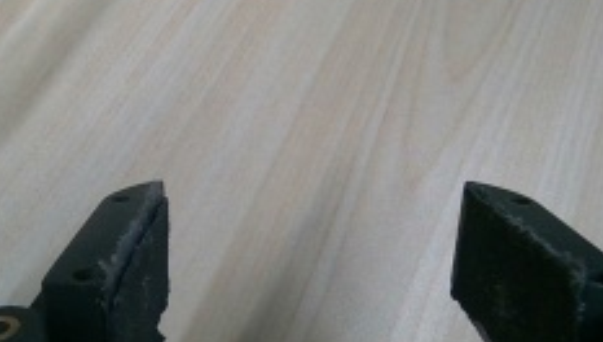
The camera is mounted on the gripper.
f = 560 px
Who is nearer to the camera, pixel 389,190 or pixel 109,262?
=> The closer one is pixel 109,262.
How far would I have to move to get from pixel 53,172 to pixel 257,288 in a straight line?
=> Somewhere around 59 mm.
Of pixel 549,262 and pixel 221,234, which sits deeper in the scene?
=> My answer is pixel 221,234.
For this image, determine the depth of pixel 257,288.
=> Depth: 137 mm.
Find the depth of pixel 260,218.
=> I'd estimate 145 mm.
